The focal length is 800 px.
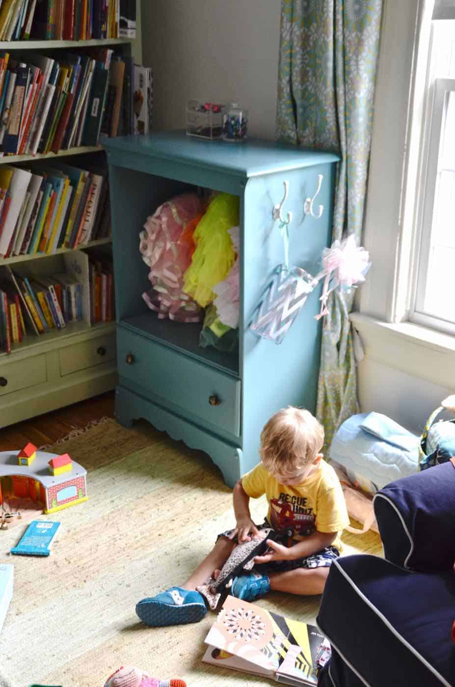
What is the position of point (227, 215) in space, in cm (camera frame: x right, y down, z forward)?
(0, -39, 245)

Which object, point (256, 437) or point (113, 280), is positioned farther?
point (113, 280)

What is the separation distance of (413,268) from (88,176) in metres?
1.20

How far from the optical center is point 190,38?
9.67ft

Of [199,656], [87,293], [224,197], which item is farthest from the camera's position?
[87,293]

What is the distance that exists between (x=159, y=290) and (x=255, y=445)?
0.65 m

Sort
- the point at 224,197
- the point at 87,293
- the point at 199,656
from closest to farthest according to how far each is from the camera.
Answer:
the point at 199,656, the point at 224,197, the point at 87,293

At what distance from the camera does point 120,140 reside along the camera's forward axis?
2602mm

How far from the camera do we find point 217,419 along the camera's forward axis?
2.57m

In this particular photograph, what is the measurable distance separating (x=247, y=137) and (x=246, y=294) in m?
0.69

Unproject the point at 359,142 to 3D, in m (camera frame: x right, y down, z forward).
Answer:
(0.39, -0.60, 2.39)

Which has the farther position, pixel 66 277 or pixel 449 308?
pixel 66 277

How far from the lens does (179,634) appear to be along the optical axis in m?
1.98

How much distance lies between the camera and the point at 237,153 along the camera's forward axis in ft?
7.90

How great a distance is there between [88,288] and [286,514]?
128 cm

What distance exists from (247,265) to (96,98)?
94 cm

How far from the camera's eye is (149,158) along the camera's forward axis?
250 cm

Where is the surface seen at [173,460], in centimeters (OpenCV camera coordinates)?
(-18, 40, 272)

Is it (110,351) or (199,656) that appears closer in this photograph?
(199,656)

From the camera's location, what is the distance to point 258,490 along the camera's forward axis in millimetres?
2184

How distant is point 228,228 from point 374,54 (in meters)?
0.65

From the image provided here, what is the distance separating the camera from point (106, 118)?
289cm

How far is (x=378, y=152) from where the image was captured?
2410 millimetres
